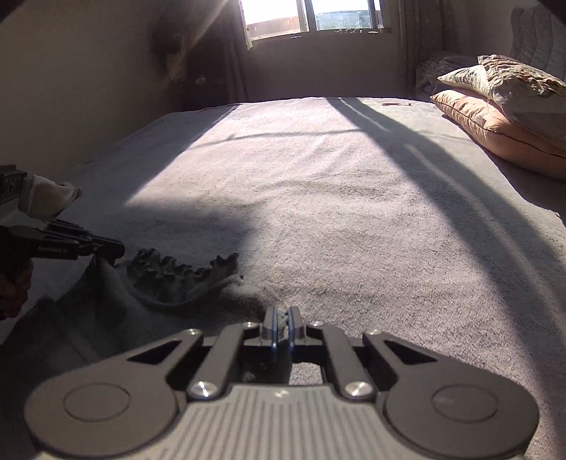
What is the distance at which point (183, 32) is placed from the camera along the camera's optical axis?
5.199 feet

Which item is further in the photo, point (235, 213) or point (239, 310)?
point (235, 213)

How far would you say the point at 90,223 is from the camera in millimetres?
402

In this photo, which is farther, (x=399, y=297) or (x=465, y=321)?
(x=399, y=297)

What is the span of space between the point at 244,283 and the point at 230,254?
0.06 m

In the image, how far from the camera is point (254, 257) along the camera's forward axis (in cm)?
26.2

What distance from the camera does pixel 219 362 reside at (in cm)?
6.7

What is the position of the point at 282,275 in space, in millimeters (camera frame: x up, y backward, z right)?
(-23, -237, 0)

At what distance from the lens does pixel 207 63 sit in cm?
185.3

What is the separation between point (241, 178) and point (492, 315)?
407 millimetres

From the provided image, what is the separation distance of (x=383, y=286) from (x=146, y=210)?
0.37 m

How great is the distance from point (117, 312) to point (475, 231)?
0.38m

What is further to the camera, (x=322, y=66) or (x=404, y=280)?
(x=322, y=66)

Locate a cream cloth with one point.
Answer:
(50,197)

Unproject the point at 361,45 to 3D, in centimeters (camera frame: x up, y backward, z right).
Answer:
(168.6, -163.3, 65.2)

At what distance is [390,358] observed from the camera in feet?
0.22

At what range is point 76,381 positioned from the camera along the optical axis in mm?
46

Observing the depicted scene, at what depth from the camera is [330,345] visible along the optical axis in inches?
3.09
